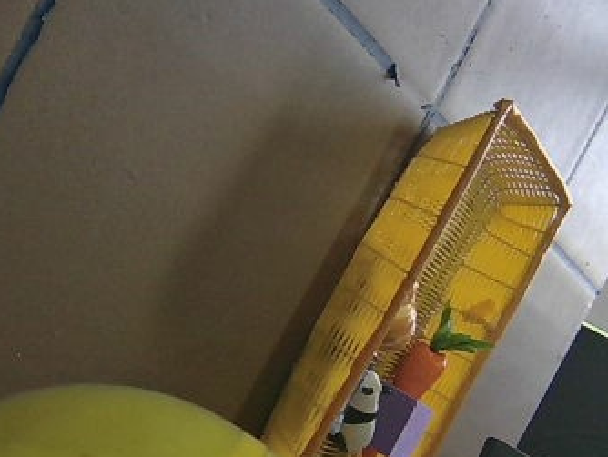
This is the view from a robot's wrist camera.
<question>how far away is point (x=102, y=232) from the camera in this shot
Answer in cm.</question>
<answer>approx. 49.4 centimeters</answer>
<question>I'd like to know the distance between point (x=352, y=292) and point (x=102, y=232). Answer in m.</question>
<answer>approx. 0.275 meters</answer>
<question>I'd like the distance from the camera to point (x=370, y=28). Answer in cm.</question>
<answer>approx. 62.0 centimeters</answer>
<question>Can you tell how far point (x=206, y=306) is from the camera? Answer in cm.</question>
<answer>approx. 60.2 centimeters</answer>
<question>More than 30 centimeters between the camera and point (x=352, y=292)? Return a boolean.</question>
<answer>true</answer>
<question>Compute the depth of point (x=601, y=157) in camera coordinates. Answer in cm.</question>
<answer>approx. 114.8 centimeters</answer>
